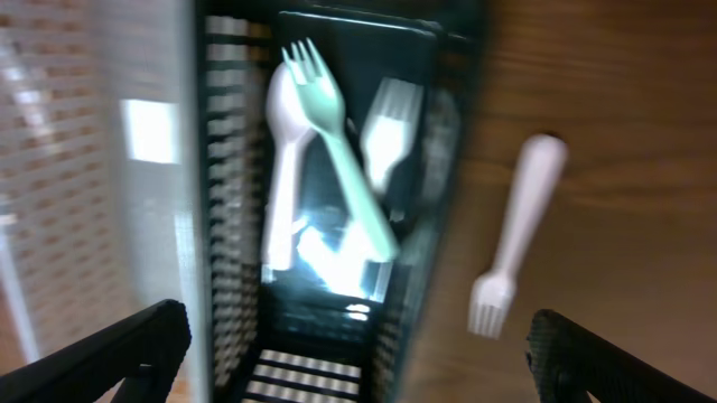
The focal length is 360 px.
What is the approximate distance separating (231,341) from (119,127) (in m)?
0.179

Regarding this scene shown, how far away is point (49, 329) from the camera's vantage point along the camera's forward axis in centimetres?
25.3

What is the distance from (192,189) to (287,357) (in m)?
0.188

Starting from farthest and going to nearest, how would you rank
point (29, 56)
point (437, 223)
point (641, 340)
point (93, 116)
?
point (641, 340) → point (93, 116) → point (29, 56) → point (437, 223)

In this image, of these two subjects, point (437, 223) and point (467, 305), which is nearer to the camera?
point (437, 223)

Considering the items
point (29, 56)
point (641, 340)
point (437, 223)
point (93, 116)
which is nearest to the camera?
point (437, 223)

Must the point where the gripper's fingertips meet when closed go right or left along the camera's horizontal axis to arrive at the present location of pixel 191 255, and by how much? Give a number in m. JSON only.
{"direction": "left", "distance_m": 0.090}

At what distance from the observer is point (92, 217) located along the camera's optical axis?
0.270 m

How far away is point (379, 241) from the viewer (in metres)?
0.254

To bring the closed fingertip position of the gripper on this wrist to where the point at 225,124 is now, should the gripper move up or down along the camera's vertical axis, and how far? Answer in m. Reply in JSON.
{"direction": "up", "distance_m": 0.076}

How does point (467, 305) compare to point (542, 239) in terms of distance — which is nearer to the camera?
point (542, 239)

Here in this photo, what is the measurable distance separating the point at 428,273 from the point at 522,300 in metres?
0.139

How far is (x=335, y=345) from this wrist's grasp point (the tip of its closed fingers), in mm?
246

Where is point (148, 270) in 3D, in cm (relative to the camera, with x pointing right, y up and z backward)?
(-18.2, -6.2, -31.7)

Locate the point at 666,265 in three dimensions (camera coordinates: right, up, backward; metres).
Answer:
(0.227, -0.048, -0.262)

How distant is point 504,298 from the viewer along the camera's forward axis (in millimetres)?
283

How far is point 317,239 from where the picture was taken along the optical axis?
28.4 cm

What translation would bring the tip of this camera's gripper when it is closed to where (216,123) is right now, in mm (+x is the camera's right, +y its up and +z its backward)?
(-71, 74, -93)

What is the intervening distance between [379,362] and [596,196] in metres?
0.196

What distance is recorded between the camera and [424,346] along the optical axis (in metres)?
0.315

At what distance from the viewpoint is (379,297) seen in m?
0.296

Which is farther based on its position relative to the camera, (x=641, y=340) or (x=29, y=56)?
(x=641, y=340)

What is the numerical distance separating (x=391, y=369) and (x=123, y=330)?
0.611ft

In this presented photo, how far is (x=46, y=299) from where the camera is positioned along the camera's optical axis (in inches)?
9.70

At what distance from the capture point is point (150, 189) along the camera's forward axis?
0.287 meters

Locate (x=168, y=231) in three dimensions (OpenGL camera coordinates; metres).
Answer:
(-0.154, -0.026, -0.299)

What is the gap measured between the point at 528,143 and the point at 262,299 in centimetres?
23.8
